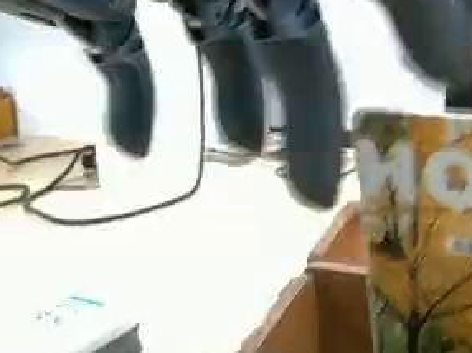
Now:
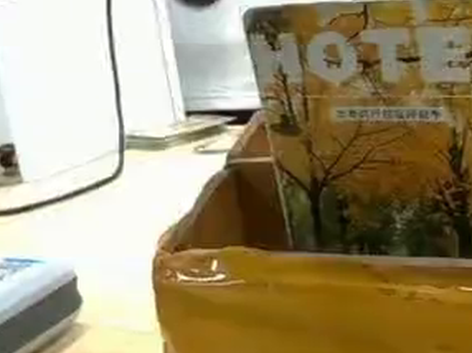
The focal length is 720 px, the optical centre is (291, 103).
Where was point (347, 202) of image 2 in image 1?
[452, 344]
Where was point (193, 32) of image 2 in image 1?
hidden
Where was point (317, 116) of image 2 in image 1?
[428, 243]
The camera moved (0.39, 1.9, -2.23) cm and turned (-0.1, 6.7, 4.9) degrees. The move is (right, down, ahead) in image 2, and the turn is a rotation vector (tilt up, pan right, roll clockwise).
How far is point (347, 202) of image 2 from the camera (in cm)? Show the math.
Same point in image 1: (452, 344)
Lens distortion: small
Without the rotation = (452, 344) rotated by (0.1, -6.7, -4.9) degrees = (385, 327)
Disparity in y = 327 - 202 = 125 px
Pixels from centre = 327 - 103 = 224 px
Depth = (focal length · move down - pixels from centre · move ahead) / disparity = (720 · 1.9 - 224 · (-2.23)) / 125 = (1368 - (-499.52)) / 125 = 1867.52 / 125 = 14.9 cm
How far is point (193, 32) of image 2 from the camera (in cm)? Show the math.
Same point in image 1: hidden, so can't triangulate
Depth by eye ≈ 75.1 cm
